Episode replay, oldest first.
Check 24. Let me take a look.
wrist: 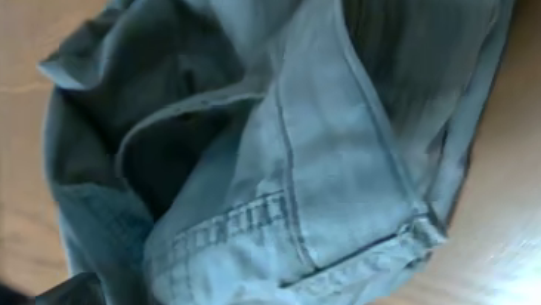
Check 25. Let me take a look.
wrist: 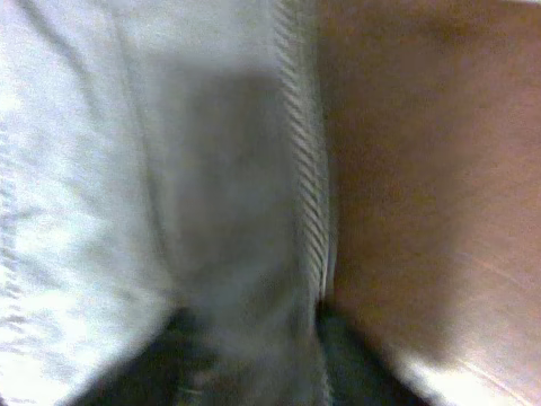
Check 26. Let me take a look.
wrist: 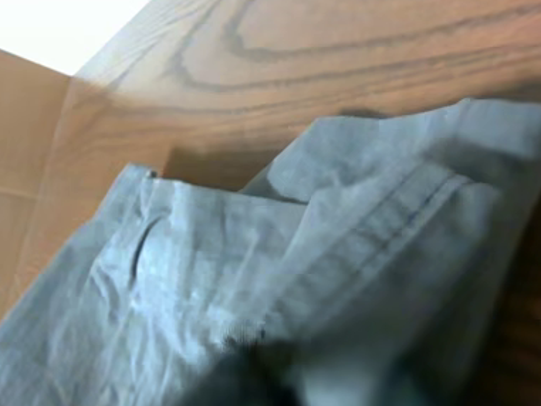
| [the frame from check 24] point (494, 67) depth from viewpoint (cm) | 20.9 |
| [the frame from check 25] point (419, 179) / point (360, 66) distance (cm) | 3.1 |
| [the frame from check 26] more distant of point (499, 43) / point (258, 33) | point (258, 33) |
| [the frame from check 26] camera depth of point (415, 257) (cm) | 10.3 |
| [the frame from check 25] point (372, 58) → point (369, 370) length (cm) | 7.0 |
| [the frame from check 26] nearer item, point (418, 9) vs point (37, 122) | point (418, 9) |
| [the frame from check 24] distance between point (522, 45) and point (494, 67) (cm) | 1.6 |
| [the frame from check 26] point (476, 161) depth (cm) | 11.9 |
